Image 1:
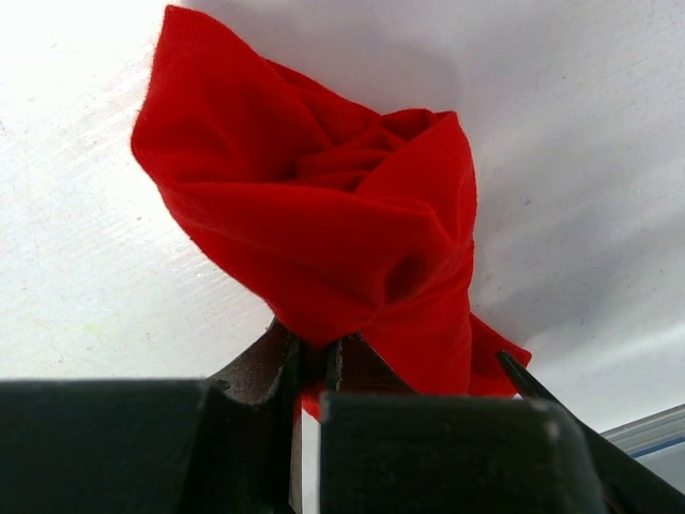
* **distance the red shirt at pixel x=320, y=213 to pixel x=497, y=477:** 74 mm
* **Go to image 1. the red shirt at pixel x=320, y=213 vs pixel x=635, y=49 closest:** The red shirt at pixel x=320, y=213
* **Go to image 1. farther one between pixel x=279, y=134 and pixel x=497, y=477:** Pixel x=279, y=134
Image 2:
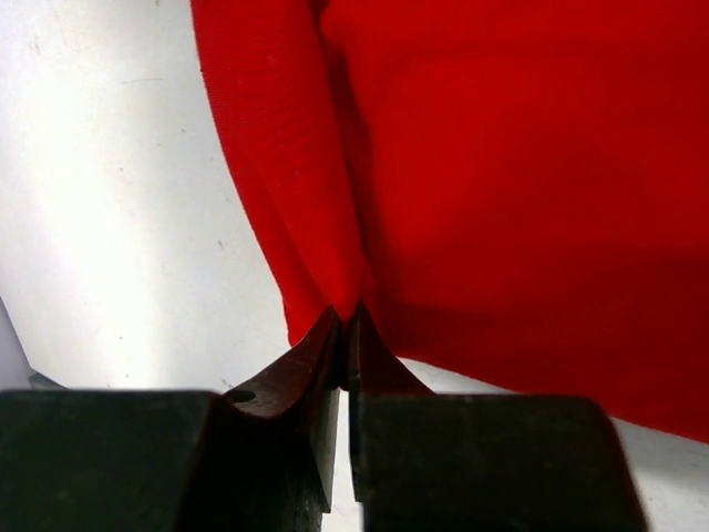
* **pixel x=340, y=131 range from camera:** 133 mm
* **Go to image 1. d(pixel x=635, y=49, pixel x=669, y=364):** 247 mm
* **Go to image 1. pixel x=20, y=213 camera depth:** 136 mm
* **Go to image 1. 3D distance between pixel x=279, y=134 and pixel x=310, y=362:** 66 mm
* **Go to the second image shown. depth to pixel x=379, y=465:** 31 mm
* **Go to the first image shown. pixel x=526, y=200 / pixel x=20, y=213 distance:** 183 mm
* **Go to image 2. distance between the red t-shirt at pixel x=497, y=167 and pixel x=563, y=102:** 20 mm
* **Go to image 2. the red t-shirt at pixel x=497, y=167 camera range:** 106 mm
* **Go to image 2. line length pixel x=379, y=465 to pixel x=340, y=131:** 117 mm
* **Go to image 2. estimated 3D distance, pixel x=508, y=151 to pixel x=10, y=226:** 426 mm
